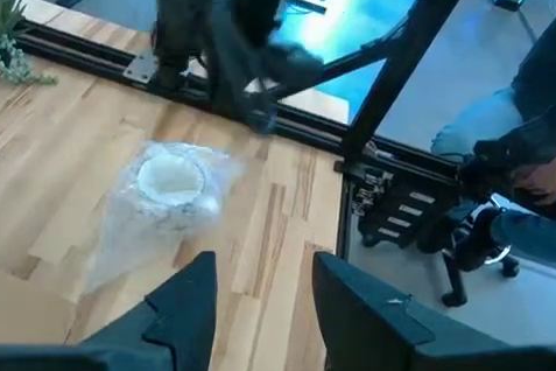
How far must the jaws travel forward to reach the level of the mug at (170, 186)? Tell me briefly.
That'd be 36.6 centimeters.
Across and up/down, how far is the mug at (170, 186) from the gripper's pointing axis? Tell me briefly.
Move the gripper 9.1 centimeters left and 8.5 centimeters down.
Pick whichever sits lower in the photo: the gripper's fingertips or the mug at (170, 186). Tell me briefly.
In the photo, the gripper's fingertips appear lower than the mug at (170, 186).
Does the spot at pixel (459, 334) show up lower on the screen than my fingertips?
Yes.
